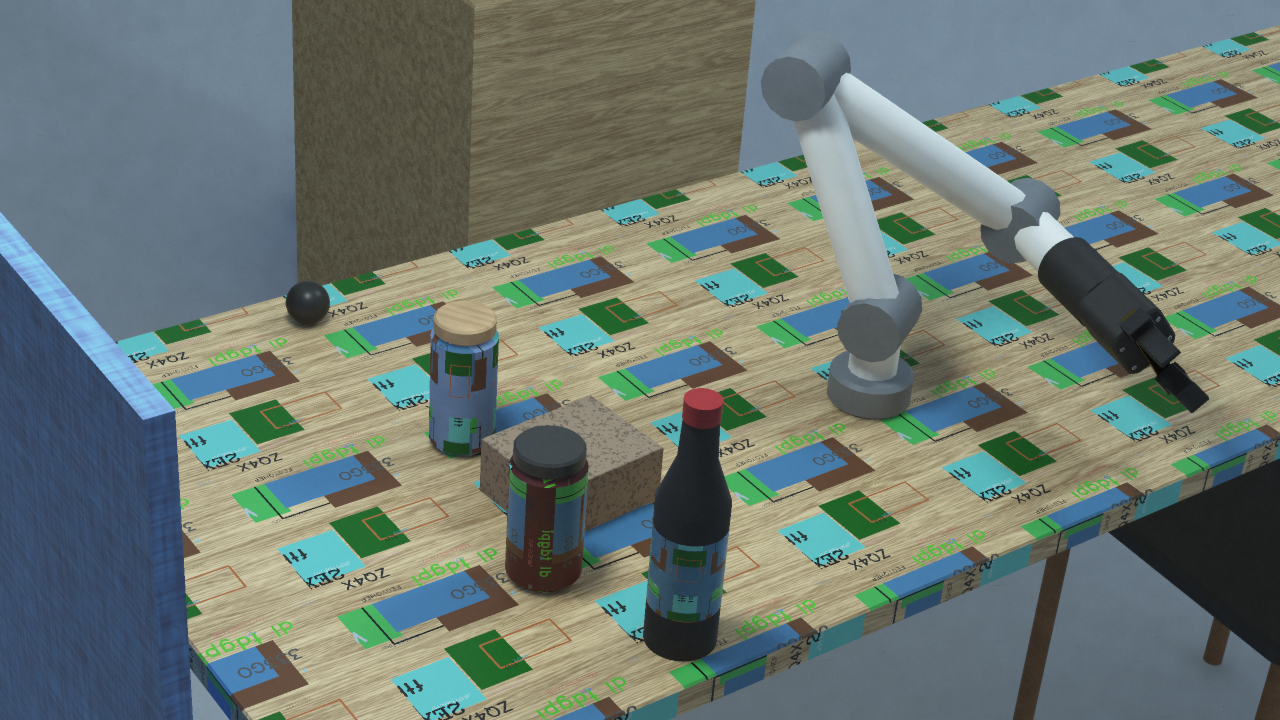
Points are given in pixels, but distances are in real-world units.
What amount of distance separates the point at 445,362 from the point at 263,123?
2761mm

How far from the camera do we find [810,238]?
232.0cm

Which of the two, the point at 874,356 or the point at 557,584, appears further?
the point at 874,356

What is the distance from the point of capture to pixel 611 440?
6.142ft

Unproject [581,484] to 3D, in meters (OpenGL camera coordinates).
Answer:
(-0.047, -0.100, -1.729)

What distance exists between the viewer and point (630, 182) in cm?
327.6

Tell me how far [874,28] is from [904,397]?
3.259m

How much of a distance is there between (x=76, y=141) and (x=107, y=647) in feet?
10.301

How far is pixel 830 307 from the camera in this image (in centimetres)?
220.0

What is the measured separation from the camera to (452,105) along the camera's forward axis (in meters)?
3.072

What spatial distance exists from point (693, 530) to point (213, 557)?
1.380ft

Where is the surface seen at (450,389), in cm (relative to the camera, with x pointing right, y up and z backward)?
(-16.6, -2.6, -189.0)

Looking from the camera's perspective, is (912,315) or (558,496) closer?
(558,496)

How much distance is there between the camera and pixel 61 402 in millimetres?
1367

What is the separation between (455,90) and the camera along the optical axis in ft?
10.017

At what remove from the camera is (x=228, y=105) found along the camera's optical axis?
458.2cm

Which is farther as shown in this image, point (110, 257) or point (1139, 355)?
point (110, 257)
